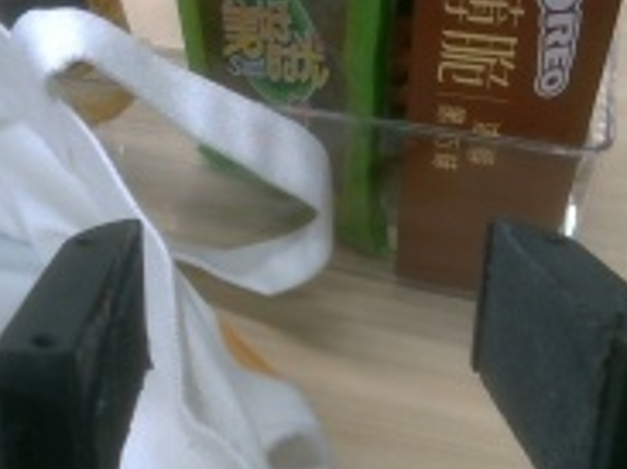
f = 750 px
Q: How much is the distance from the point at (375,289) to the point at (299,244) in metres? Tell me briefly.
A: Just about 0.047 m.
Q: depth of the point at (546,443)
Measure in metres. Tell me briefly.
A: Estimated at 0.089 m.
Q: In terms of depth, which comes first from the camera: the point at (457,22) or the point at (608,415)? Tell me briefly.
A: Going with the point at (608,415).
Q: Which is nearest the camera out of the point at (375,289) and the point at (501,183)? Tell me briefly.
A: Going with the point at (501,183).
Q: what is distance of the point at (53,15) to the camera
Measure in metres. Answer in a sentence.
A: Its depth is about 0.162 m.
